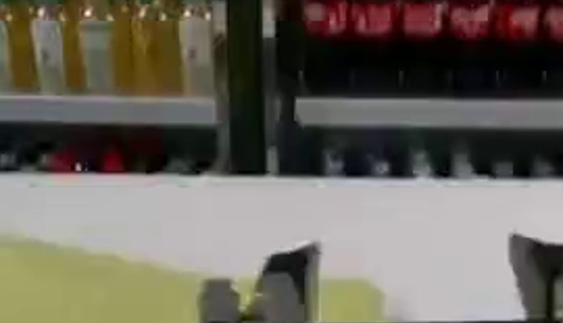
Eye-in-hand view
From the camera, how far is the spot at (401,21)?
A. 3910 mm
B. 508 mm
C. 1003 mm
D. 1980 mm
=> C
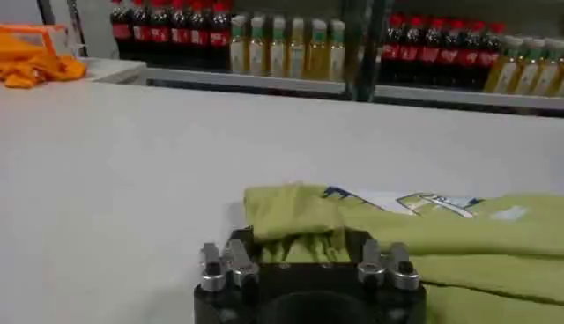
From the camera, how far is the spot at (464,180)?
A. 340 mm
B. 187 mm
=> A
